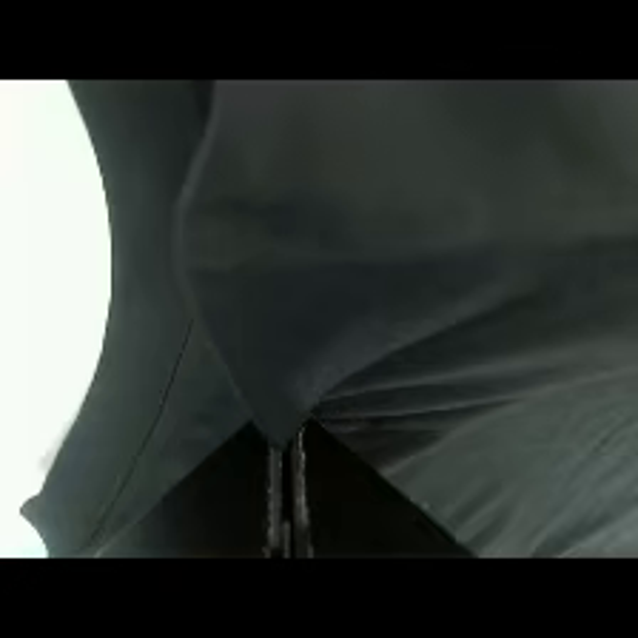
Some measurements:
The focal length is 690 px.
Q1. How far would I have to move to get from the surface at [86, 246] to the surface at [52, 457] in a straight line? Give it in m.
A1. 0.07m.

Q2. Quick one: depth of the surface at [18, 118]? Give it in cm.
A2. 15cm.

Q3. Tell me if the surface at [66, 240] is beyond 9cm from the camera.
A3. Yep.

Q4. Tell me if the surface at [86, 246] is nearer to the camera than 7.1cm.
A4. Nope.

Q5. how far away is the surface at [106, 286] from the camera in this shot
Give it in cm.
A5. 18cm.

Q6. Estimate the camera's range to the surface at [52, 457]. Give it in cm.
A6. 21cm.

